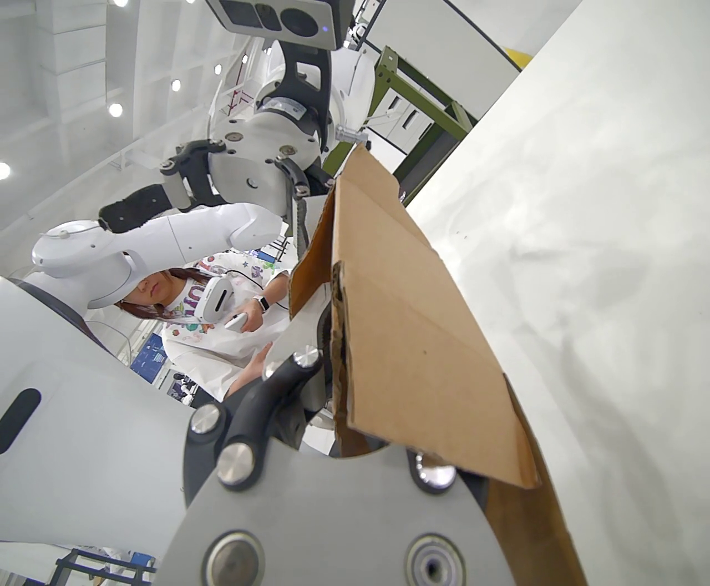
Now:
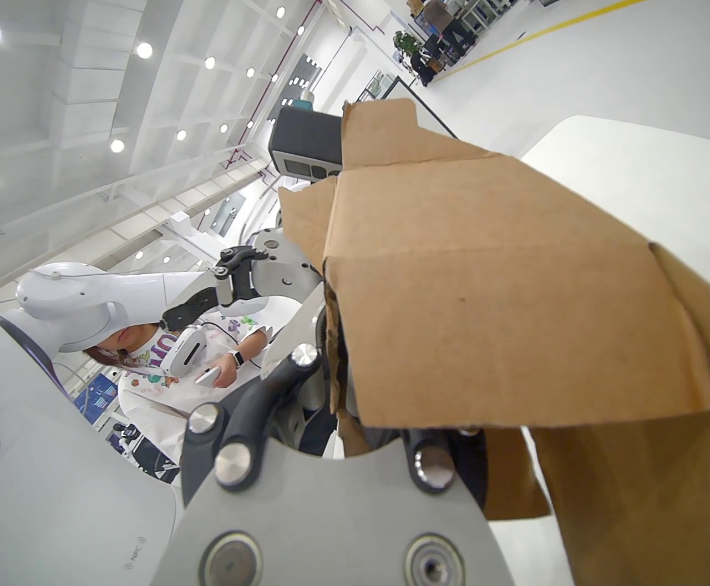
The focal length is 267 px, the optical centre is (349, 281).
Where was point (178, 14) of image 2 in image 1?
out of view
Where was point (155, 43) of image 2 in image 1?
out of view
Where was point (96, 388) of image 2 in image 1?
[152, 346]
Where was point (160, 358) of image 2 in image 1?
[192, 308]
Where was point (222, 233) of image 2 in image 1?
hidden
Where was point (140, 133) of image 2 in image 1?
[135, 91]
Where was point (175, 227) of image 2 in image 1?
hidden
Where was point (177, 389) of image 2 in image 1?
[214, 334]
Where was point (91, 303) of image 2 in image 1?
[104, 254]
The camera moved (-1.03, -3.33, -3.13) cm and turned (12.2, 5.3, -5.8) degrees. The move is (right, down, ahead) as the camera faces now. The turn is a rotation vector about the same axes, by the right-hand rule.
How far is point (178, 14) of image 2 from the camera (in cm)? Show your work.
Match in image 1: out of view, so can't triangulate
Depth by eye: about 338.8 cm
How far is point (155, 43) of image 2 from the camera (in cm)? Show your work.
Match in image 1: out of view, so can't triangulate
Depth by eye: about 353.9 cm
